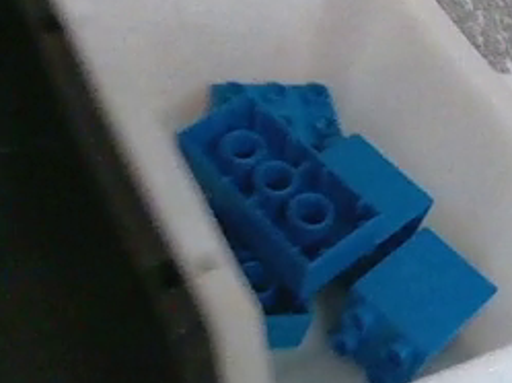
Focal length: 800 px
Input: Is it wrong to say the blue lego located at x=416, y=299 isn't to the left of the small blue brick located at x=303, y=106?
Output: no
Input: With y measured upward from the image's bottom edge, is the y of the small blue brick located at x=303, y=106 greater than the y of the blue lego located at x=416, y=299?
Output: yes
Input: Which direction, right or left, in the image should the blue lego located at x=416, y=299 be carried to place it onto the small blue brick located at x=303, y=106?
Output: left
